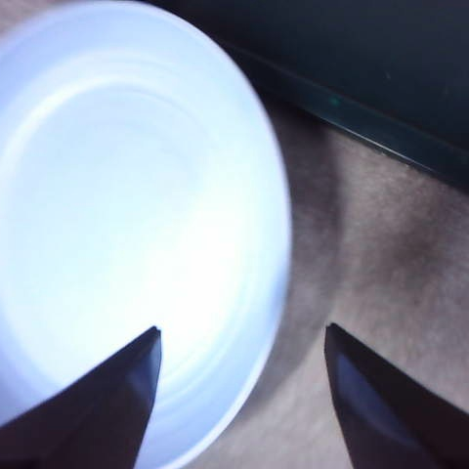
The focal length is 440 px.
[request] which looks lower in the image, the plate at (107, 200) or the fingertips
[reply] the fingertips
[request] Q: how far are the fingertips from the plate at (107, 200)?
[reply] 11.5 centimeters
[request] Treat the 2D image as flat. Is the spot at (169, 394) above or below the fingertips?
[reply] below
